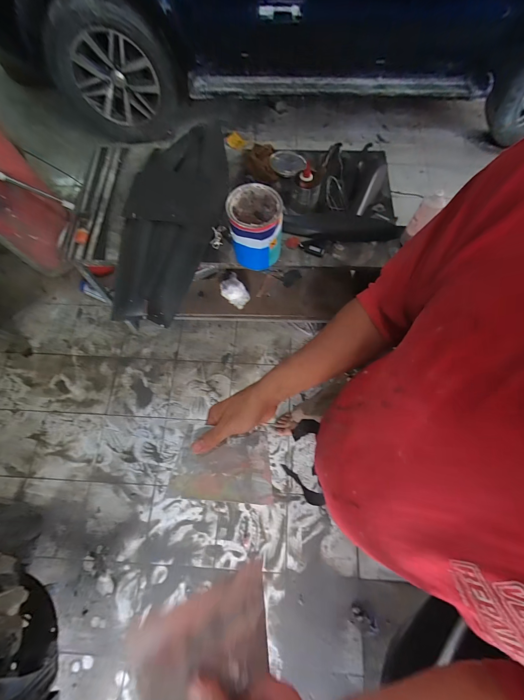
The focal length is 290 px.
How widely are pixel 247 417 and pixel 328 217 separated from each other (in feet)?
3.139

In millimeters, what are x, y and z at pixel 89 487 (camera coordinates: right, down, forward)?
(-838, 665, 1408)

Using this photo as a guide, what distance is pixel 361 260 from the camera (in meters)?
1.052

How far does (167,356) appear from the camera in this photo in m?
1.672

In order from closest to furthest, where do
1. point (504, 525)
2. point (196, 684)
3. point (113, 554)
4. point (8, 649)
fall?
point (504, 525), point (196, 684), point (8, 649), point (113, 554)

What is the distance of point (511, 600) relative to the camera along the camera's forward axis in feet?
0.611

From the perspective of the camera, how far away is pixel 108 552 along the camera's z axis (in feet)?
4.320

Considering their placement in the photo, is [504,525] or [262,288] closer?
[504,525]

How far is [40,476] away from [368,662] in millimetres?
1695

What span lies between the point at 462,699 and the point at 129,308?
1.117 metres

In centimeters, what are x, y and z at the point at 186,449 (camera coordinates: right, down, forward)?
(-10.6, 14.0, 40.9)

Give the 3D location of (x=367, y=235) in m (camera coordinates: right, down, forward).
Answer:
(0.392, -0.427, 1.082)

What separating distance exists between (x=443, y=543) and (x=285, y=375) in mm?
246

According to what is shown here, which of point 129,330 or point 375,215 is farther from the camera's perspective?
point 129,330

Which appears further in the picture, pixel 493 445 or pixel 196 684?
pixel 196 684

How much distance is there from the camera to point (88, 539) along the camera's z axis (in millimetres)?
1336

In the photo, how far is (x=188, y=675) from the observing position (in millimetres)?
263

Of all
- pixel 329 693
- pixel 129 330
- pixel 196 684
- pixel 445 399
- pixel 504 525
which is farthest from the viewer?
pixel 129 330

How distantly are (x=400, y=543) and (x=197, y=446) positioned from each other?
0.256 m

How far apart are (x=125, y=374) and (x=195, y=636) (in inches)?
60.95

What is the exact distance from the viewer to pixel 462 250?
0.749 ft

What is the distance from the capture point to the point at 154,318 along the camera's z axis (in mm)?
1029

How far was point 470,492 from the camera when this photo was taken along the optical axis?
207mm
